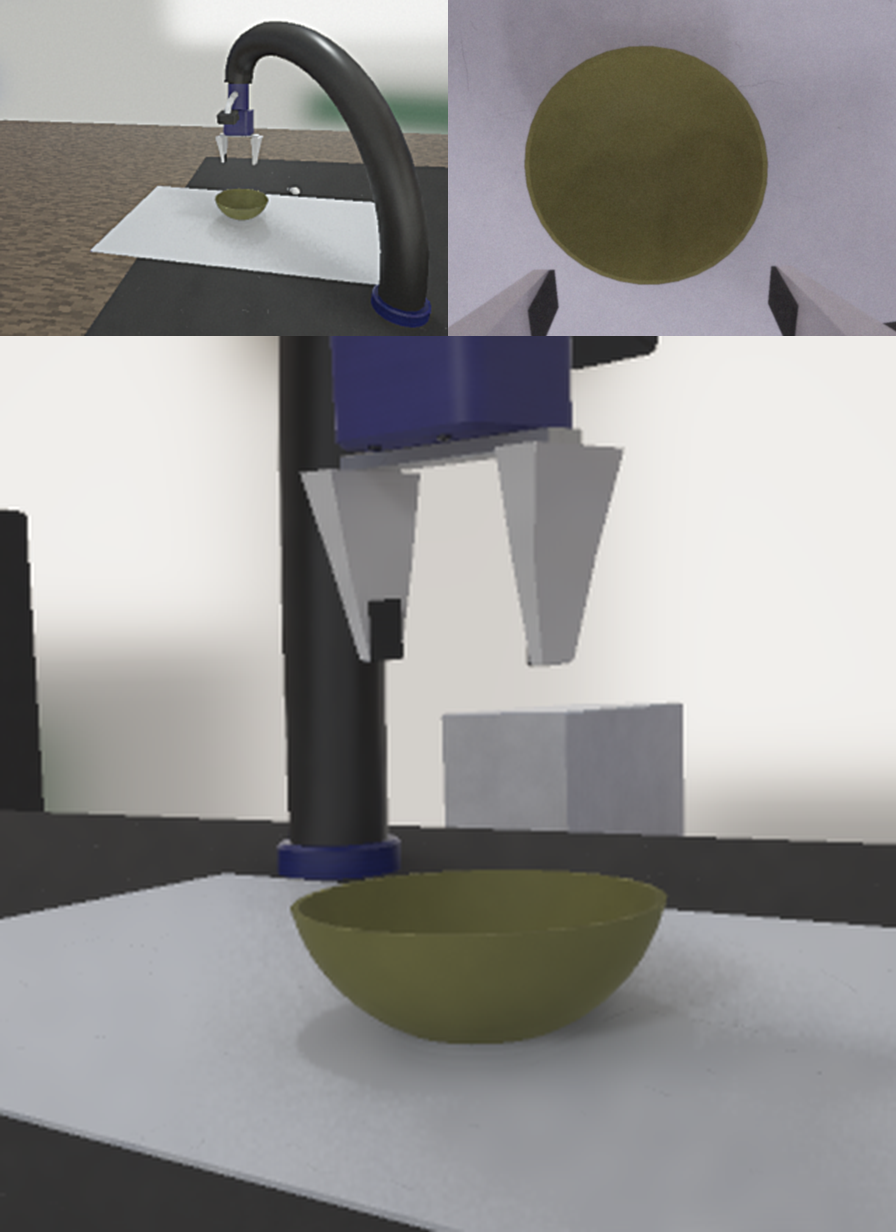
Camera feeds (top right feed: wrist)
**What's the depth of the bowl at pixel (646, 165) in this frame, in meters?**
approx. 0.259 meters

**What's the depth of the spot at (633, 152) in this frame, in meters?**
approx. 0.257 meters

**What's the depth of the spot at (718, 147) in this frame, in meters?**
approx. 0.246 meters

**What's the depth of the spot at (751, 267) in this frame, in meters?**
approx. 0.277 meters

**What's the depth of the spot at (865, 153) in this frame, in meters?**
approx. 0.257 meters

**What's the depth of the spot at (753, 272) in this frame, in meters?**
approx. 0.277 meters

